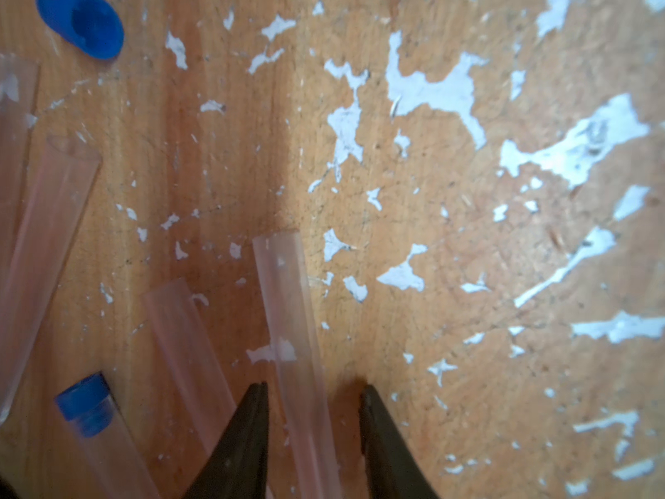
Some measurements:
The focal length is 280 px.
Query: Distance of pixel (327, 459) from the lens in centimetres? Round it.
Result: About 11 centimetres.
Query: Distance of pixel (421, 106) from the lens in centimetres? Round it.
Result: About 8 centimetres.
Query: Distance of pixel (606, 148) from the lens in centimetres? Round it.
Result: About 7 centimetres.
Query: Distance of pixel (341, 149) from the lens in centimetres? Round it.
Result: About 9 centimetres.
